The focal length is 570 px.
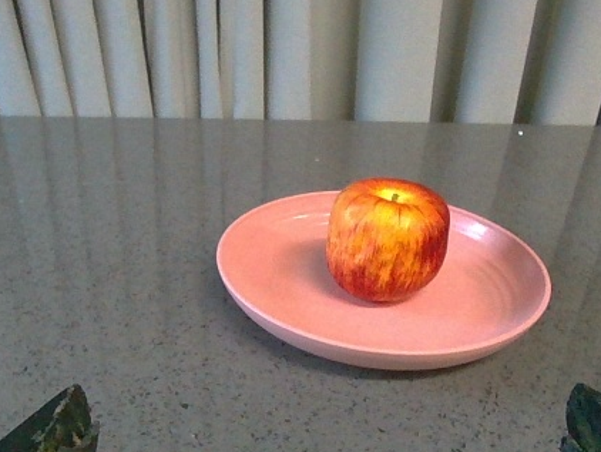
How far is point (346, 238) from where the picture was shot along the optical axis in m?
0.313

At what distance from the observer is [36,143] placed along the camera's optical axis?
2.022ft

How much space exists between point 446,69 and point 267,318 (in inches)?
21.98

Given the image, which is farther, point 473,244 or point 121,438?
point 473,244

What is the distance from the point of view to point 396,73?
707 mm

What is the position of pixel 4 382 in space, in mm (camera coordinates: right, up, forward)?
(-145, -76, 264)

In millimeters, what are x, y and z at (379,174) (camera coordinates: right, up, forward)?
(77, 49, 570)

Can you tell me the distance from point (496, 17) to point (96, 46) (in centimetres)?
46.7

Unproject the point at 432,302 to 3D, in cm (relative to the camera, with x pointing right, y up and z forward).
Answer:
(7.8, -4.6, 34.0)

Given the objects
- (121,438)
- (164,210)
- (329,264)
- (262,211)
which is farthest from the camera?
(164,210)

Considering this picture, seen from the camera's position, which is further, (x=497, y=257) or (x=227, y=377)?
(x=497, y=257)

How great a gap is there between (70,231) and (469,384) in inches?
11.90

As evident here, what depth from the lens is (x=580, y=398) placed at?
9.5cm

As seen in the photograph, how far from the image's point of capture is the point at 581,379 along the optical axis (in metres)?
0.288

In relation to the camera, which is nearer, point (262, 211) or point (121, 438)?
point (121, 438)

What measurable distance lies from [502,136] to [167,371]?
0.548 metres

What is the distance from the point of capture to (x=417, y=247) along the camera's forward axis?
30.4 cm

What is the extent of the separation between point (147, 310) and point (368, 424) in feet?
0.485

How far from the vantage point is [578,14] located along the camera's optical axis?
683mm

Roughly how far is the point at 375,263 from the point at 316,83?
465mm

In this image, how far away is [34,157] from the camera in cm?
57.3

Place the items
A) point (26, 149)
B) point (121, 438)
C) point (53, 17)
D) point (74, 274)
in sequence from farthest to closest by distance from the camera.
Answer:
1. point (53, 17)
2. point (26, 149)
3. point (74, 274)
4. point (121, 438)

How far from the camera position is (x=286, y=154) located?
24.05 inches
